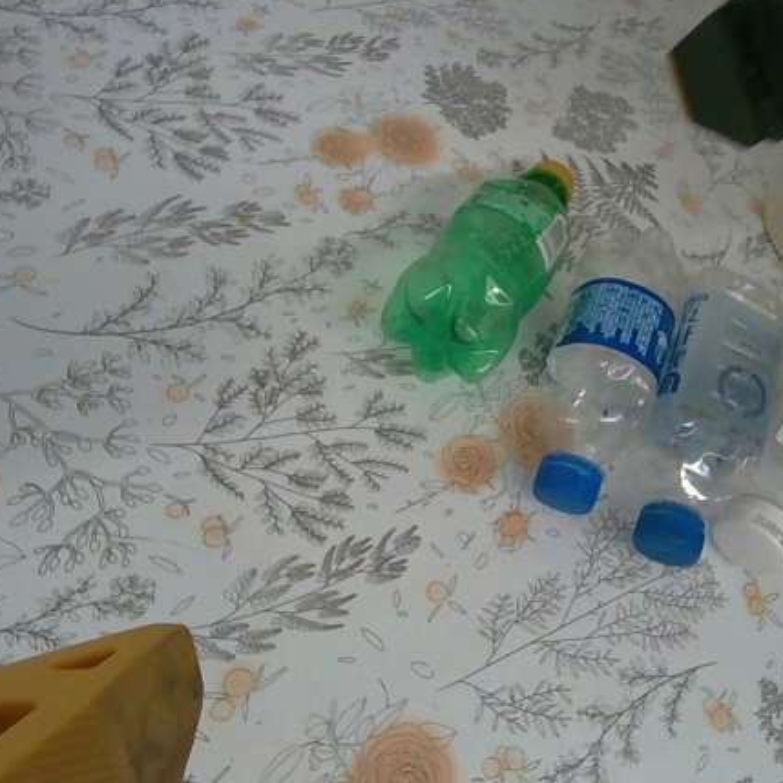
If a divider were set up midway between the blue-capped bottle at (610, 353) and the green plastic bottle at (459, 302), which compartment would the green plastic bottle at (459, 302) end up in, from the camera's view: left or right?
Left.
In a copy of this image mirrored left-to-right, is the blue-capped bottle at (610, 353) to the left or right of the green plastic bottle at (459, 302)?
Left.
